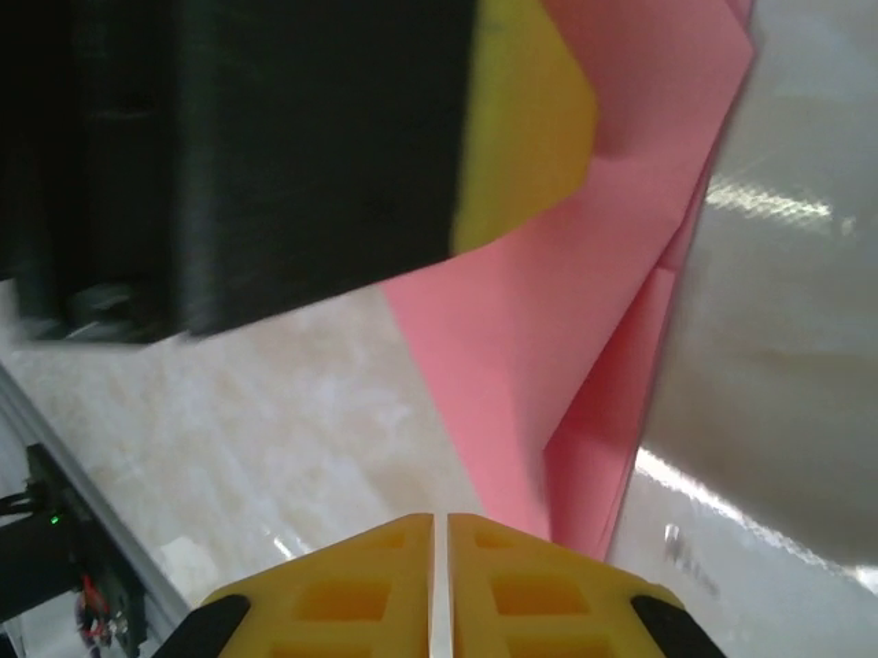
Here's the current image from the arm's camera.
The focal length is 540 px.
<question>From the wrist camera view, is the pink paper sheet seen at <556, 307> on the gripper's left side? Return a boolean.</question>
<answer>False</answer>
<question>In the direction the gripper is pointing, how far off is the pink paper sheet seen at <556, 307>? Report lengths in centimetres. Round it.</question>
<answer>Approximately 3 cm.</answer>
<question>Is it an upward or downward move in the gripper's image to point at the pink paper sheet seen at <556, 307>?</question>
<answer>Up.</answer>
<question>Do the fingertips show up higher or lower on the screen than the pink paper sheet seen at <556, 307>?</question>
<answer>Lower.</answer>
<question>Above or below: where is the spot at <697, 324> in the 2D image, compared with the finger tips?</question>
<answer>Above.</answer>
